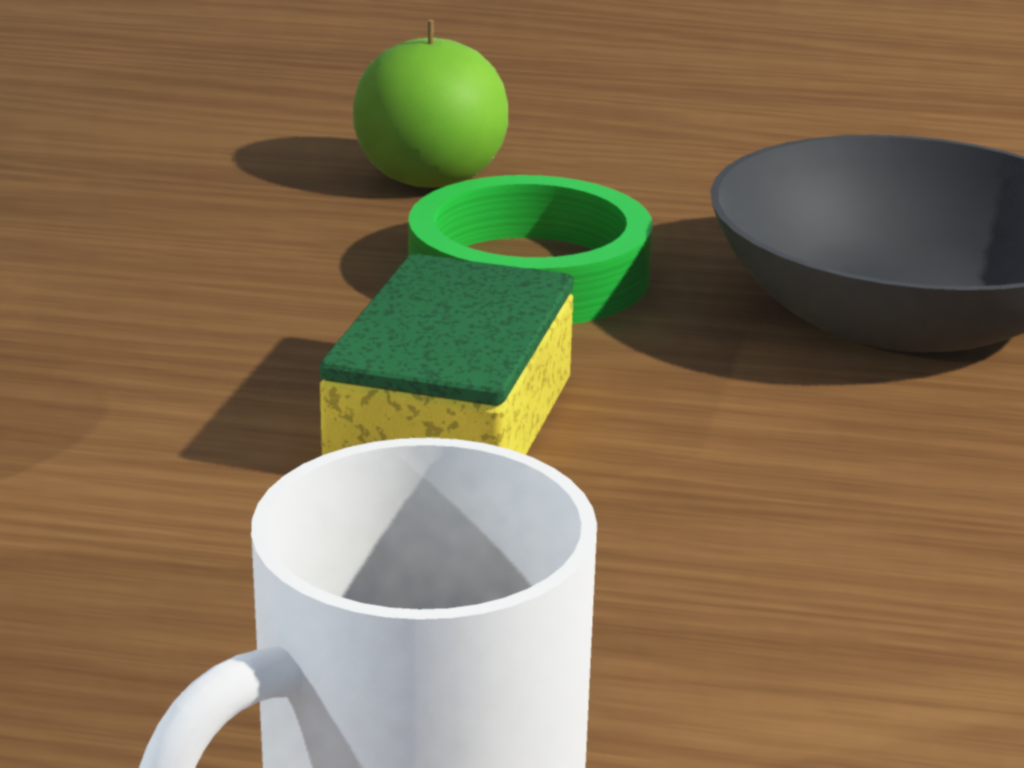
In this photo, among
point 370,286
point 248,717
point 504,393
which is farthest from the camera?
point 370,286

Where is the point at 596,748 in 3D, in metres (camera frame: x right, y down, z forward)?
(0.022, 0.095, 0.495)

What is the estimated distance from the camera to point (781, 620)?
549 millimetres

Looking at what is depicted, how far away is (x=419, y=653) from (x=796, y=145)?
0.46 m

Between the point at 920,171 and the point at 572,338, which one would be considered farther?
the point at 920,171

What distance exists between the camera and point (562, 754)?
1.268 feet

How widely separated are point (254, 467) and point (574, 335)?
14.9 cm

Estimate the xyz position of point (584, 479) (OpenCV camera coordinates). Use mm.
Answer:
(24, 31, 619)

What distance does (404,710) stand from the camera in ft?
1.19

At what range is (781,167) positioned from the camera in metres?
0.77

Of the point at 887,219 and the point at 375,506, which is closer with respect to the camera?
the point at 375,506

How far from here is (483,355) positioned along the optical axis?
1.989 feet

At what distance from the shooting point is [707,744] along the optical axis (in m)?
0.50

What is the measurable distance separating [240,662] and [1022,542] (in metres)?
0.31

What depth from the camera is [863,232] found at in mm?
778

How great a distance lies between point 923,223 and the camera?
778 mm

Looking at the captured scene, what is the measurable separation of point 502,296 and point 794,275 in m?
0.11
